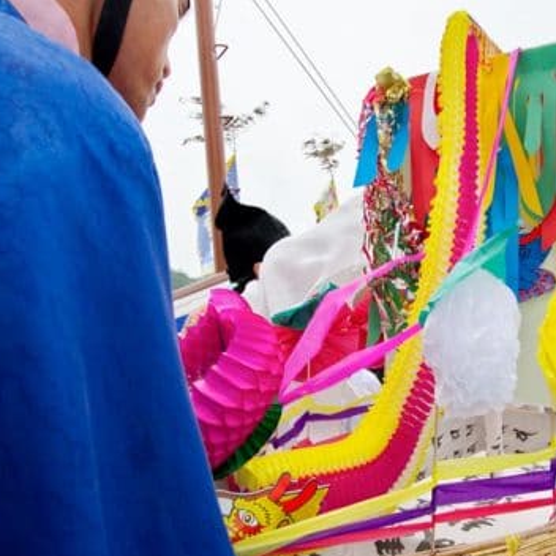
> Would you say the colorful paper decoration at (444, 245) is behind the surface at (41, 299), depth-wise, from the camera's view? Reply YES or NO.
YES
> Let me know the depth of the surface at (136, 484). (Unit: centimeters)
59.8
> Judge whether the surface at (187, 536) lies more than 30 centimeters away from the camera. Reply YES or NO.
YES
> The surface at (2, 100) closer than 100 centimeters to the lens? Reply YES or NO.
YES
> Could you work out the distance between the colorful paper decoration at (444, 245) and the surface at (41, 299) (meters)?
0.819
